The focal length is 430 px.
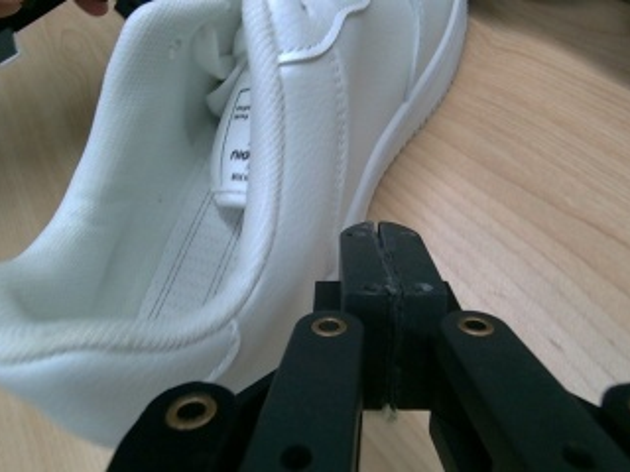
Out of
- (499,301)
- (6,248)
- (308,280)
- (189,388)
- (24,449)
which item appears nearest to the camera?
(189,388)

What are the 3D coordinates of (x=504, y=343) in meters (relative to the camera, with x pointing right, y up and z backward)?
(0.030, -0.017, -0.066)

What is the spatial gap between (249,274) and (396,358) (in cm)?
5.3

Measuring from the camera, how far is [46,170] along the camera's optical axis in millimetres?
275

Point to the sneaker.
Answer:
(170, 215)

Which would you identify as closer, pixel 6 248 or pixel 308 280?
pixel 308 280

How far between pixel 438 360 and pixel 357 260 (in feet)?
0.090

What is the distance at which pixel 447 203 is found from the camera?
7.07 inches

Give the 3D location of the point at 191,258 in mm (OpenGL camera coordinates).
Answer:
(-55, -10, -195)

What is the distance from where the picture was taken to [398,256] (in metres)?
0.092

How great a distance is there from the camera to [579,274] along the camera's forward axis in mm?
149

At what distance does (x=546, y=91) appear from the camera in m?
0.192

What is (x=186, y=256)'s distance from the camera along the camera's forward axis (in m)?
0.195

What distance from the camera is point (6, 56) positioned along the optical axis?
36.2cm

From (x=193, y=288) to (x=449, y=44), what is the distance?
16.7 cm

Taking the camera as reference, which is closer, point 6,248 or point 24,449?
point 24,449

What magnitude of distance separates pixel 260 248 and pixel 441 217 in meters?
0.085

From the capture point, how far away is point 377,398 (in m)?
0.081
